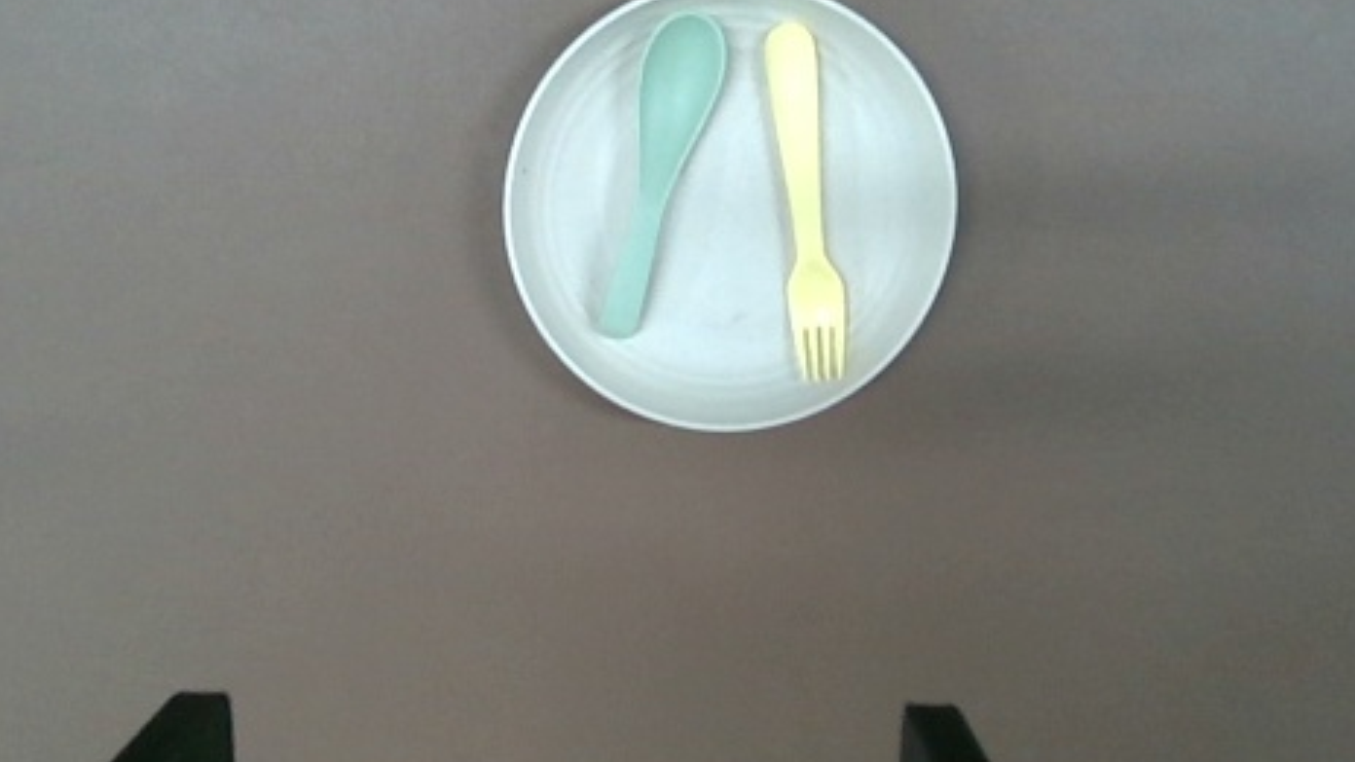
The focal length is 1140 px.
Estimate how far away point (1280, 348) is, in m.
0.543
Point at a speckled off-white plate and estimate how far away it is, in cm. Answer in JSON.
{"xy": [731, 328], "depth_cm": 52.9}
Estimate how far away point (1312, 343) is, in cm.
54.3
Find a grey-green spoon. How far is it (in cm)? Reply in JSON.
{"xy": [658, 167], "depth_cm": 50.3}
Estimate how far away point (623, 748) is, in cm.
57.3
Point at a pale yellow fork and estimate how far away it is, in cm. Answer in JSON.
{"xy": [807, 197], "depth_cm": 51.0}
